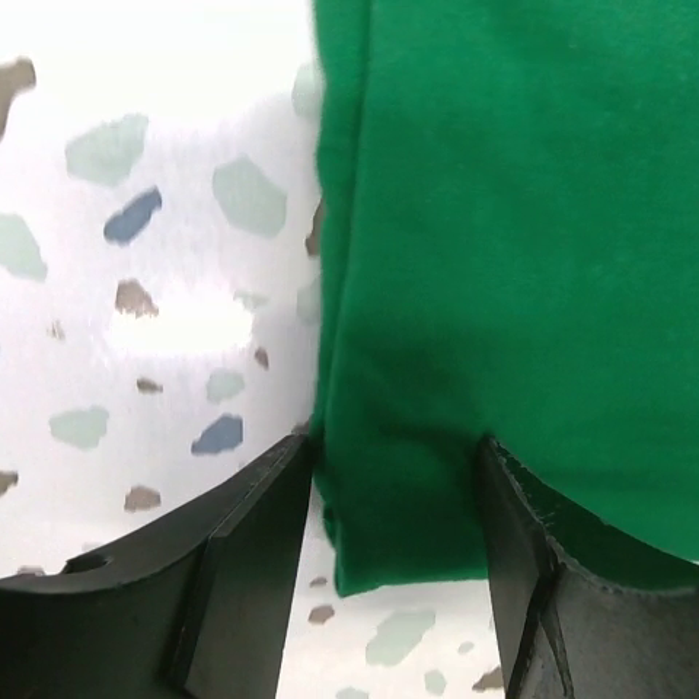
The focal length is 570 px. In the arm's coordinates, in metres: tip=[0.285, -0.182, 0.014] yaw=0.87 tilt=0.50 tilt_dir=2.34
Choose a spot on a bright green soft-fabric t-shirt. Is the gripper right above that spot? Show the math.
Bright green soft-fabric t-shirt: at (603, 224)
Where the gripper would land: (391, 445)
Error right in the image ≈ 0.050 m
Error up in the image ≈ 0.057 m
Image right, in the arm's axes = (cos(yaw), sin(yaw)) = (cos(0.87), sin(0.87)) = (0.645, 0.764)
Image up, in the arm's axes = (-sin(yaw), cos(yaw)) = (-0.764, 0.645)
Move = error right × image right + error up × image up = 0.050 × (0.645, 0.764) + 0.057 × (-0.764, 0.645) = (-0.011, 0.075) m
New position = tip + move = (0.285, -0.182) + (-0.011, 0.075) = (0.274, -0.107) m
Distance to move = √((-0.011)² + 0.075²) = 0.076 m
Lined up (within 0.02 m)? 0.076 ≥ 0.02, so no
